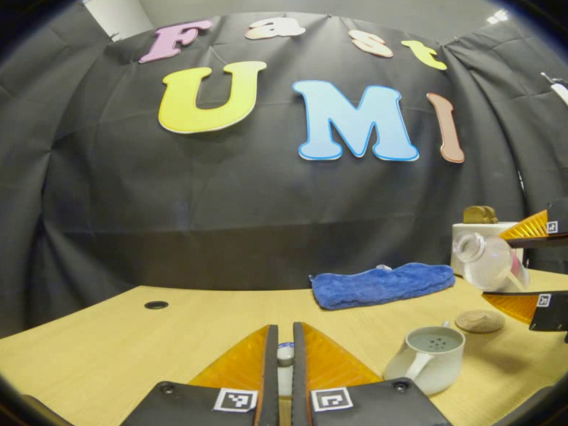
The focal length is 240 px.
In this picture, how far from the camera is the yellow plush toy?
No yellow plush toy in view, so I can't say.

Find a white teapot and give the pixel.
<427, 361>

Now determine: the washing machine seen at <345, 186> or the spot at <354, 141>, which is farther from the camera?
I can't answer that: there isn't a washing machine in the photo.

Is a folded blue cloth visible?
yes

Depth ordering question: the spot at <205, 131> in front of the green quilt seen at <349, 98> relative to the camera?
I can't answer that: there isn't a green quilt in the photo.

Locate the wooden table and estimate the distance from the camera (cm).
<108, 350>, 20.8 centimeters

